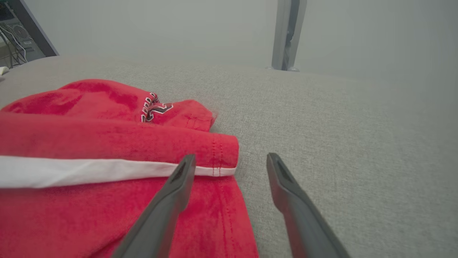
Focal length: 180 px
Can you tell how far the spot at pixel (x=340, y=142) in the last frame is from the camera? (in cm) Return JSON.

{"value_cm": 17.0}

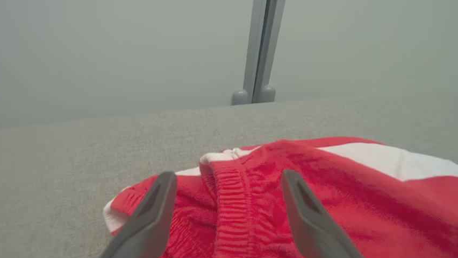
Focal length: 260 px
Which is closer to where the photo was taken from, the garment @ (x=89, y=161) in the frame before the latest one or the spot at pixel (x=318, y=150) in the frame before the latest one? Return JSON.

{"value": "garment @ (x=89, y=161) in the frame before the latest one"}

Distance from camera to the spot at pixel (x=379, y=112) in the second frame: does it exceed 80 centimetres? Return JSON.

{"value": false}

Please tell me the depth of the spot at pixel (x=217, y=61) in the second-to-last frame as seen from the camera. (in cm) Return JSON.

{"value_cm": 61.1}

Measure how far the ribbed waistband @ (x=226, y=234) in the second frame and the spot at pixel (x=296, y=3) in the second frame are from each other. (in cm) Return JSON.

{"value_cm": 55.3}

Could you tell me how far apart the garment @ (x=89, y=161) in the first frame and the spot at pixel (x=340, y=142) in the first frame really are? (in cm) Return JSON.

{"value_cm": 20.2}

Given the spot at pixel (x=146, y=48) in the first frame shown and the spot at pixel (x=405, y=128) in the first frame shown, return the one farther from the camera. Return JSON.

{"value": "spot at pixel (x=146, y=48) in the first frame shown"}

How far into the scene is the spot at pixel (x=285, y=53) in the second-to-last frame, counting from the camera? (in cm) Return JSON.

{"value_cm": 55.1}

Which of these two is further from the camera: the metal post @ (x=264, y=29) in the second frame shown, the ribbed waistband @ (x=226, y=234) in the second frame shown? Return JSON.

{"value": "metal post"}

